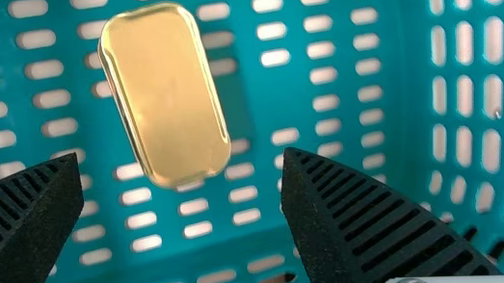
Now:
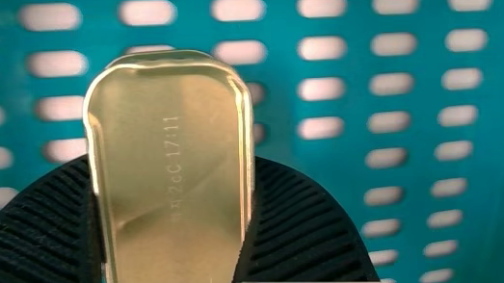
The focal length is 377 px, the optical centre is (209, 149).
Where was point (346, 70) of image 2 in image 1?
[284, 17]
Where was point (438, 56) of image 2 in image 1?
[345, 2]
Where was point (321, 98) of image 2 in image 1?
[271, 37]
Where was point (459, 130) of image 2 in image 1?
[369, 51]
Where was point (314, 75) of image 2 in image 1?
[264, 21]
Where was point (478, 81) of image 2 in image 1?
[375, 17]
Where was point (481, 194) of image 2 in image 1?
[393, 96]
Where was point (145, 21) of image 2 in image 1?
out of view
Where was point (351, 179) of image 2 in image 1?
[300, 93]
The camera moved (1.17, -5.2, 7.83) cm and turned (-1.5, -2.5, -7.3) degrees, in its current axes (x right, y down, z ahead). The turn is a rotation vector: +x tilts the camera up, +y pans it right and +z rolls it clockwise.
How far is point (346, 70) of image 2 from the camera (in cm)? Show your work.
In image 1: (284, 17)
Lens distortion: small
Corrected for the turn = (284, 17) rotated by (1.5, 2.5, 7.3) degrees = (319, 16)
Disparity in y = 16 - 70 = -54 px
Pixels from centre = 16 - 149 = -133 px
Depth = (focal length × move down - pixels from centre × move ahead) / disparity = (377 × (-5.2) - (-133) × 7.83) / (-54) = (-1960.4 - (-1041.39)) / (-54) = -919.01 / (-54) = 17.0 cm
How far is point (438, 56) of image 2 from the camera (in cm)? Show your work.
In image 1: (345, 2)
Lens distortion: small
Corrected for the turn = (345, 2) rotated by (1.5, 2.5, 7.3) degrees = (384, 8)
Disparity in x = 384 - 438 = -54 px
Pixels from centre = 384 - 209 = 175 px
Depth = (focal length × move right - pixels from centre × move ahead) / disparity = (377 × 1.17 - 175 × 7.83) / (-54) = (441.09 - 1370.25) / (-54) = -929.16 / (-54) = 17.2 cm
